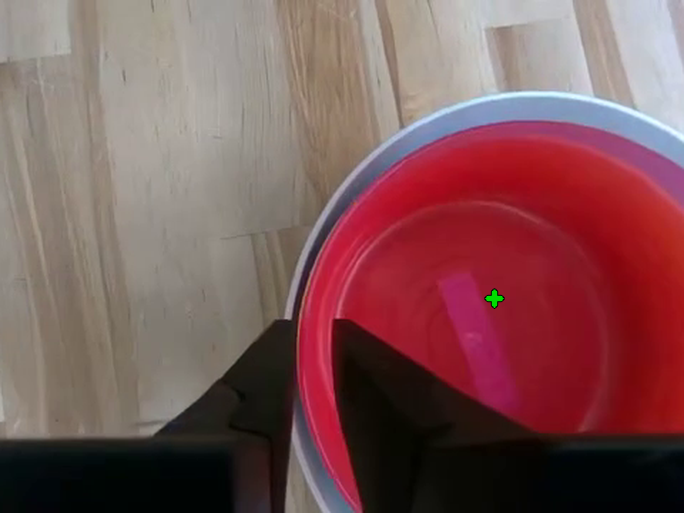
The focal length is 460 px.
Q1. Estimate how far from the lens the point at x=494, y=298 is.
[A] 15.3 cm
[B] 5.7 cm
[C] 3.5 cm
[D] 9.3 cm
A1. A

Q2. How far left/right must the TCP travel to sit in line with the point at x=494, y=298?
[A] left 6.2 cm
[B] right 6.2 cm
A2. B

